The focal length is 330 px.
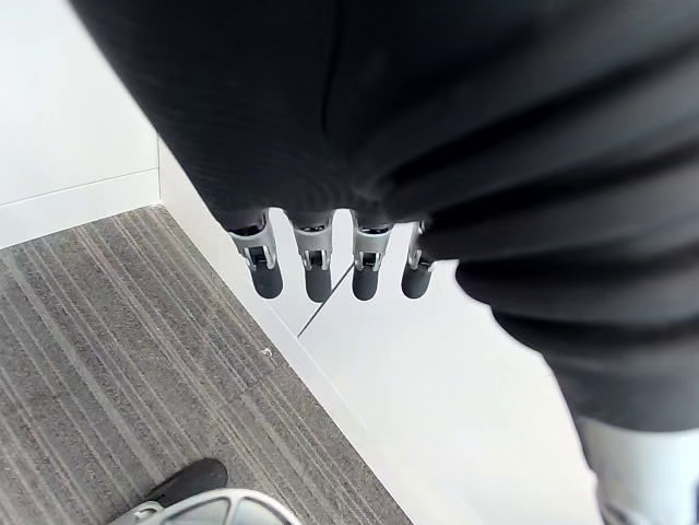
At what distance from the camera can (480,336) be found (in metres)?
0.315

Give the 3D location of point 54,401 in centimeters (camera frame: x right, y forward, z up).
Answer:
(-44.4, 48.0, -19.2)

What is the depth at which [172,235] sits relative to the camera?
0.666 meters

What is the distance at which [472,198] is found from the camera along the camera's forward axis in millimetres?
62

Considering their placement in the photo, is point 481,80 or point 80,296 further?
point 80,296

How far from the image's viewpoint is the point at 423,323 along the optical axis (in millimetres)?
361

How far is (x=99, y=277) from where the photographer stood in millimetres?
581

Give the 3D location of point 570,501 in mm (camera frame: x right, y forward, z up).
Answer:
(224, 346, -243)

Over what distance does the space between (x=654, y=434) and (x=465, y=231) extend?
0.058m

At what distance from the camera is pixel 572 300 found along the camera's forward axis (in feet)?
0.200

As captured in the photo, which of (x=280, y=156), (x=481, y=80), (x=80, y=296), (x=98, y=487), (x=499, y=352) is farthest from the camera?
(x=80, y=296)

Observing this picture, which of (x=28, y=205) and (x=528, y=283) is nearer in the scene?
(x=528, y=283)

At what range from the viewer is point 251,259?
0.461 ft

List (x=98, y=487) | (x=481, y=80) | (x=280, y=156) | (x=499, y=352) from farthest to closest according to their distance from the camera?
(x=98, y=487), (x=499, y=352), (x=280, y=156), (x=481, y=80)

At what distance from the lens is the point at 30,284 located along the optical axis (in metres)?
0.532

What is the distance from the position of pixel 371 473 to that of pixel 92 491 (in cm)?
43.1

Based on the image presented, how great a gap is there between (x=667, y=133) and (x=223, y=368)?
653mm

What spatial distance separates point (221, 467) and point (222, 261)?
35.1 cm

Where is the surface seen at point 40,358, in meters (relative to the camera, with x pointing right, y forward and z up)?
(-0.478, 0.496, -0.132)

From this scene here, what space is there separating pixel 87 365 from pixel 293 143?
634 mm

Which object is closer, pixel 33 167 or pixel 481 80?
pixel 481 80

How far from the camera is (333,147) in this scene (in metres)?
0.064

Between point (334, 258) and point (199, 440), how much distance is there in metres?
0.385
